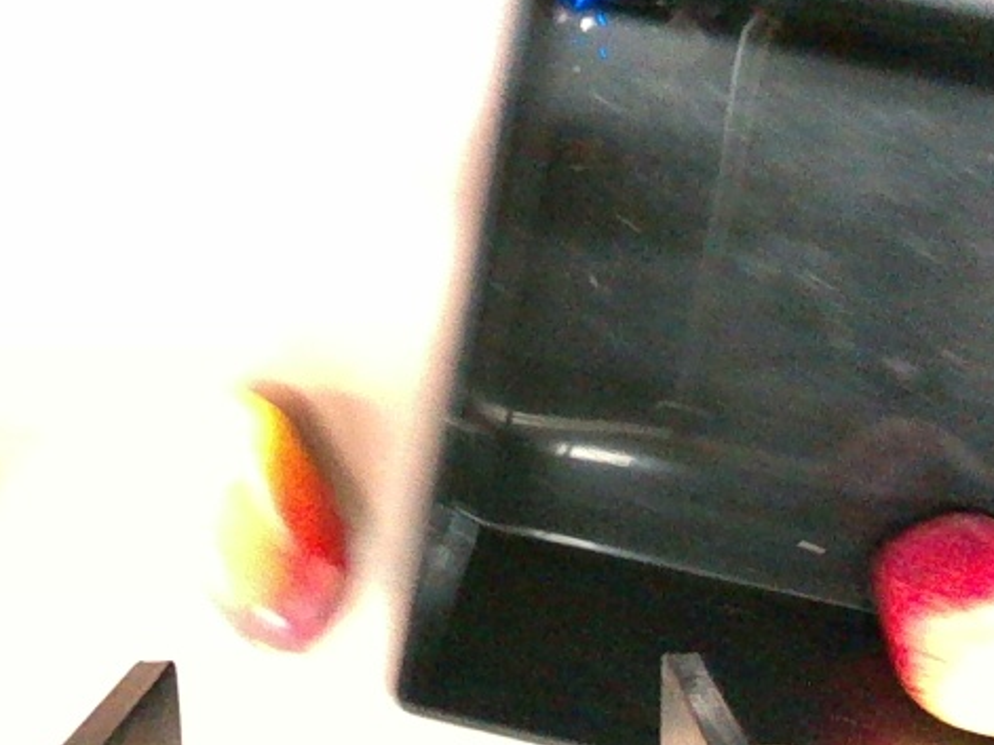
[request] In the camera image, which side of the hand is the box @ (492,357) on: right or left?
[reply] Right.
[request] Which way — right or left — should the gripper move to back off from the elongated red-yellow fruit @ (279,516)?
[reply] Right.
[request] The box @ (492,357) stays where it is. Does the elongated red-yellow fruit @ (279,516) need to move up or down in the image to get there?
[reply] Up.
[request] Quick check: if the gripper pushes 30 cm straight ahead, do the fingertips stop short of the elongated red-yellow fruit @ (279,516)? Write 1 for yes and 0 for no.
[reply] 0
